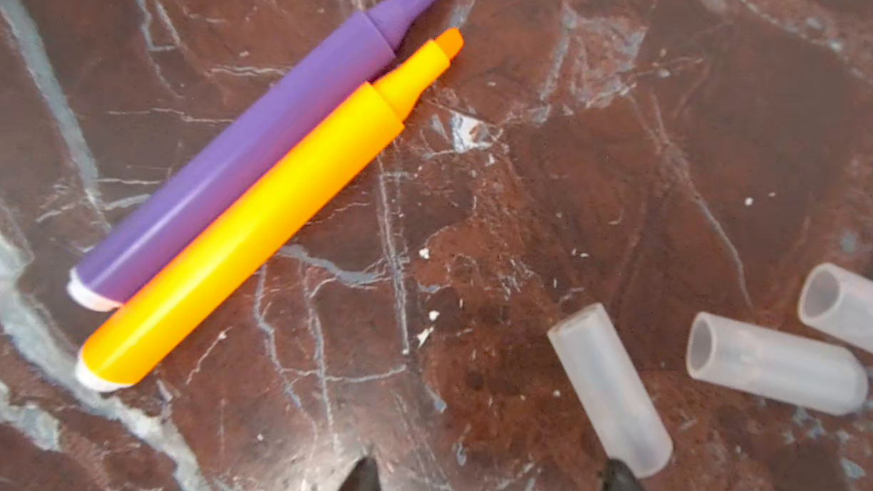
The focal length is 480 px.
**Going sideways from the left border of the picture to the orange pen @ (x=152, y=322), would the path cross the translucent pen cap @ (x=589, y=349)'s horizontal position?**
no

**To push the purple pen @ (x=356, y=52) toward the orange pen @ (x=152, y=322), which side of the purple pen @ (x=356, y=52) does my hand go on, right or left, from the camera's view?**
right

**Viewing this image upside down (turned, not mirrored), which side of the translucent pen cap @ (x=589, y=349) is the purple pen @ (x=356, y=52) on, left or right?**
right

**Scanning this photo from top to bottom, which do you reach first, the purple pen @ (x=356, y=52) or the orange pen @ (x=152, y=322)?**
the purple pen

